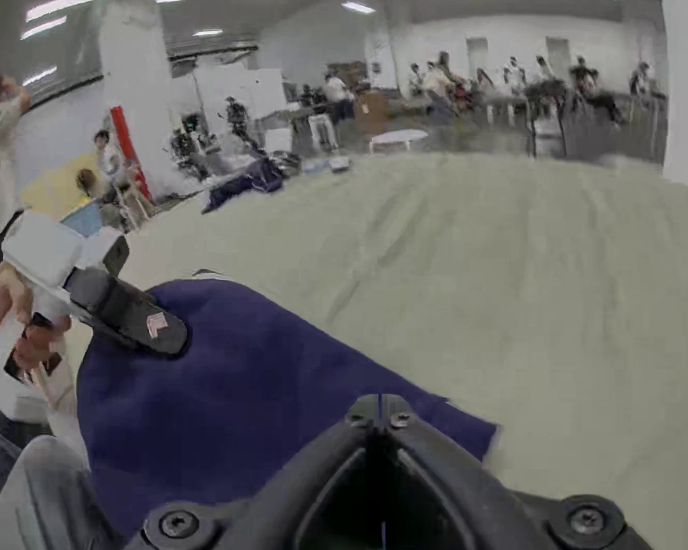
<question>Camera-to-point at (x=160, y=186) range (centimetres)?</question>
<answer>391.0</answer>
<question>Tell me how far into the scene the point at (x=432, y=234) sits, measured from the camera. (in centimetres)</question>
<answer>47.0</answer>
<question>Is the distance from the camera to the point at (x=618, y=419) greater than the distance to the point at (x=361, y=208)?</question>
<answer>no</answer>
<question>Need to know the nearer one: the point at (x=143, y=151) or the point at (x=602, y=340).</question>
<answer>point at (x=602, y=340)</answer>
